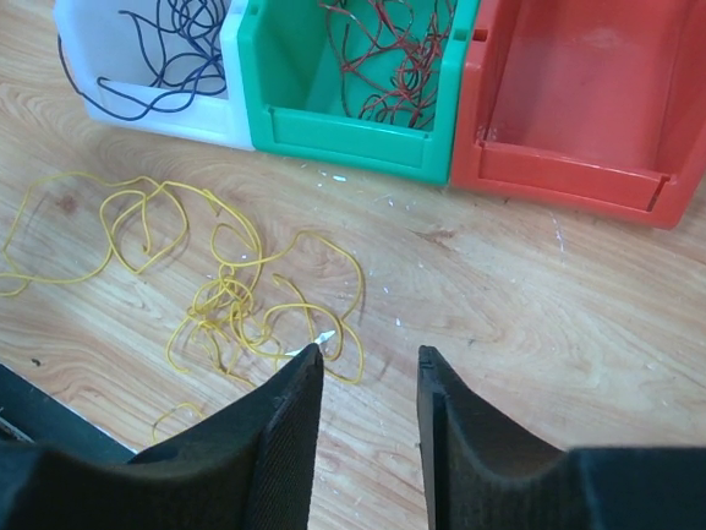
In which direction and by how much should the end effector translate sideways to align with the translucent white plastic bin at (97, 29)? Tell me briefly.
Probably 17.4 centimeters left.
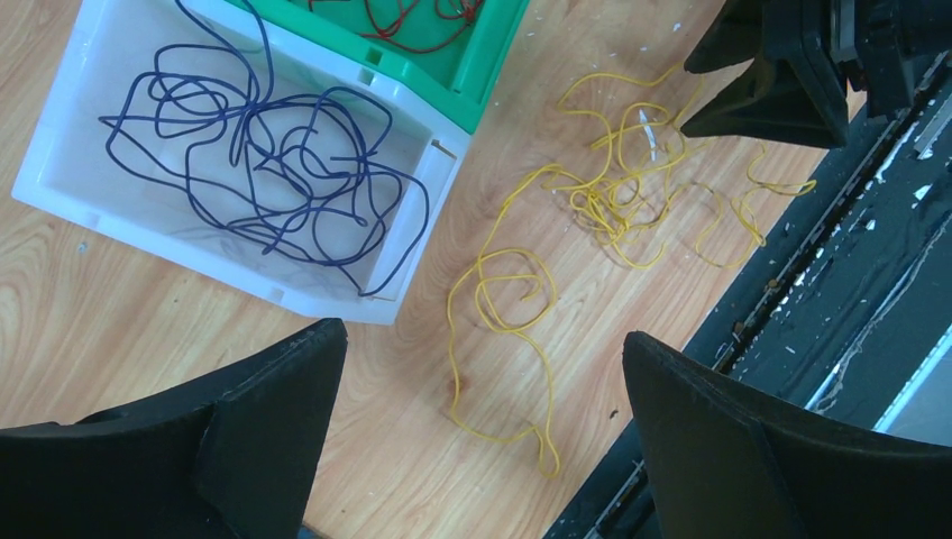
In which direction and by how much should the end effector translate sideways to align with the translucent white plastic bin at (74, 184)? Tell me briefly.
Probably 19.3 centimeters left.
